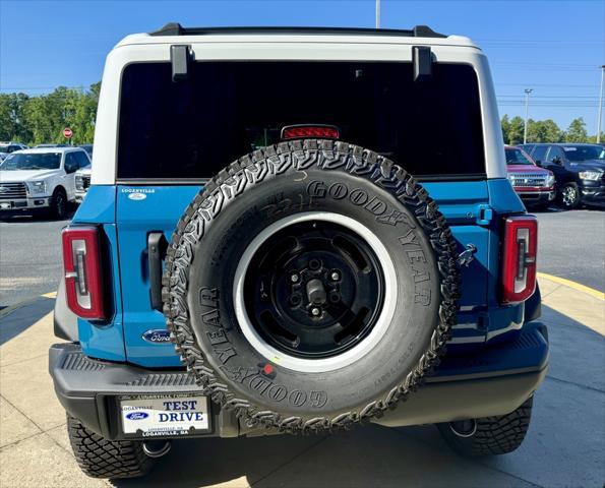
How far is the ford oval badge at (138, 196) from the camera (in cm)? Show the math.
Edge pixels: (128, 196), (146, 196)
True span ≈ 7.6 cm
Span in the image = 146 − 128 = 18 px
Focal length ≈ 520 px
Distance = focal length × true span ÷ span in the image = 520 × 7.6 ÷ 18 = 219.6 cm
